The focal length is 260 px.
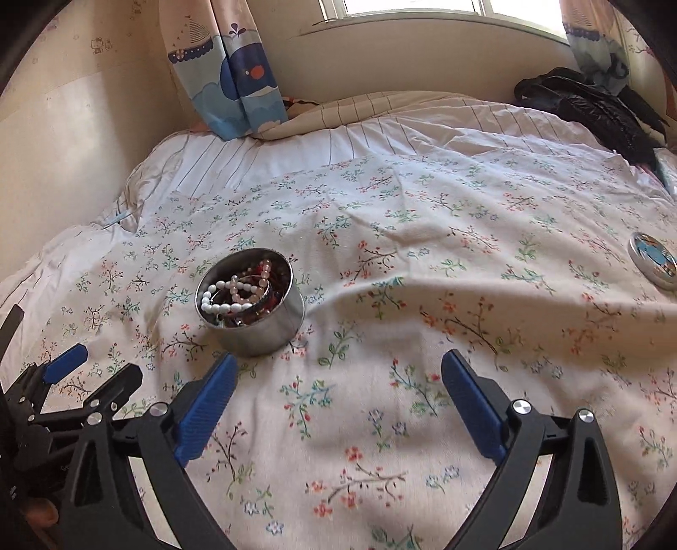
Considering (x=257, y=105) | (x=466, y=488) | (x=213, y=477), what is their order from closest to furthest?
(x=466, y=488) → (x=213, y=477) → (x=257, y=105)

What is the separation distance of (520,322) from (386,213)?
193 mm

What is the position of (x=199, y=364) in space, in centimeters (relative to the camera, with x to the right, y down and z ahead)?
(-13.5, 7.7, 21.7)

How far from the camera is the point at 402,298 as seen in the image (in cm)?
20.2

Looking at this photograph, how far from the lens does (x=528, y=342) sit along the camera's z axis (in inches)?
6.05

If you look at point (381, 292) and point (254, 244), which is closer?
point (381, 292)

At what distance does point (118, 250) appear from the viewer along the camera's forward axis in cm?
37.9

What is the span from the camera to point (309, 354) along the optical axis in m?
0.21

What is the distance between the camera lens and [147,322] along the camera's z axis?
29.5 cm

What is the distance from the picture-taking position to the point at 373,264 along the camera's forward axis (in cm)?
23.9

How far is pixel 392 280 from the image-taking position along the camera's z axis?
0.21m

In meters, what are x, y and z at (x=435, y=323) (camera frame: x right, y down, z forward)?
(0.072, 0.030, 0.187)

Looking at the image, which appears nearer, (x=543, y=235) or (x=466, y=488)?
(x=466, y=488)

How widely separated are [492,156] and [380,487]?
0.53 m

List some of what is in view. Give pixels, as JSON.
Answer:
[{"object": "bracelets", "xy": [237, 292]}]

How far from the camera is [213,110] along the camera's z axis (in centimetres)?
68.7

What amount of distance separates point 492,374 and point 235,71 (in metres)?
1.06

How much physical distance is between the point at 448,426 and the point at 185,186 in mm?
754
